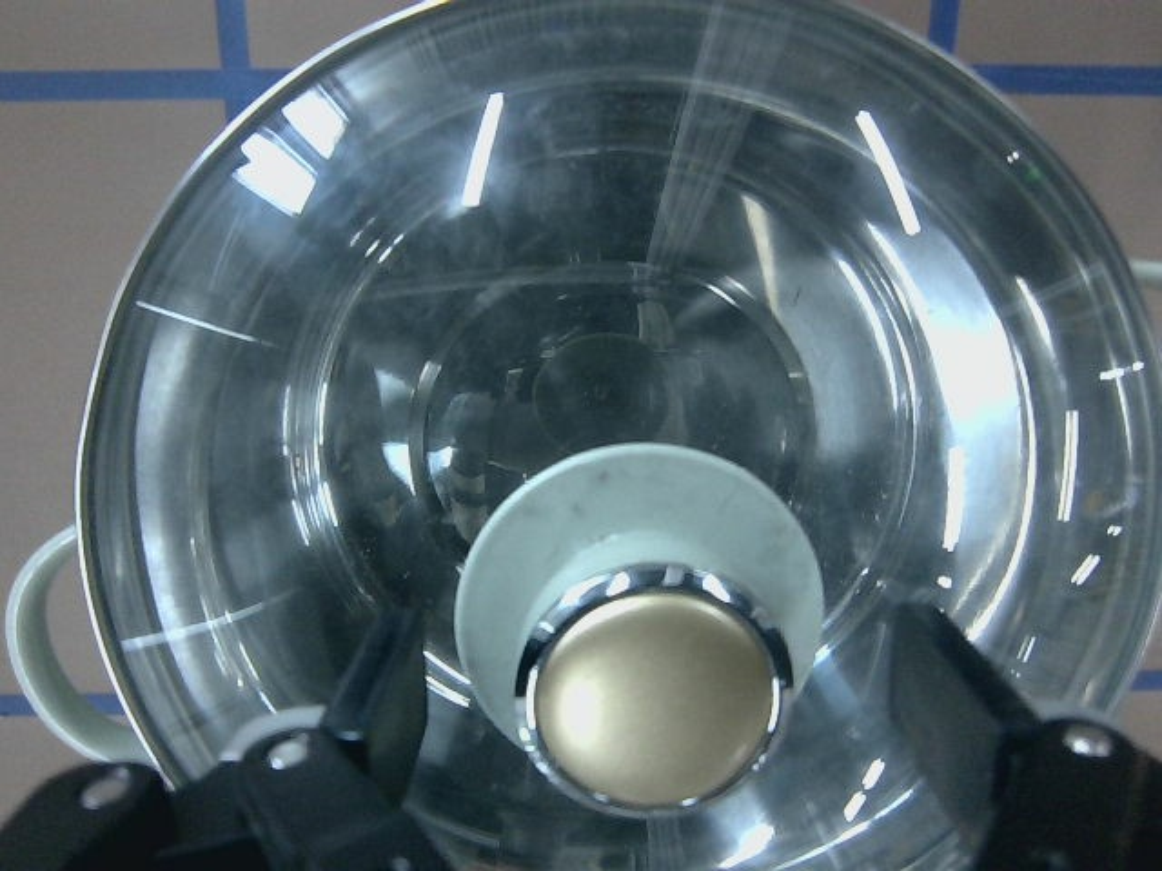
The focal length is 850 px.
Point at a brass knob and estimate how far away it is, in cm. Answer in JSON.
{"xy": [665, 697], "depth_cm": 13.6}
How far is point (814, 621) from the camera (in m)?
0.163
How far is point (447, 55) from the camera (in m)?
0.177
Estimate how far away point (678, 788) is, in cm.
13.9
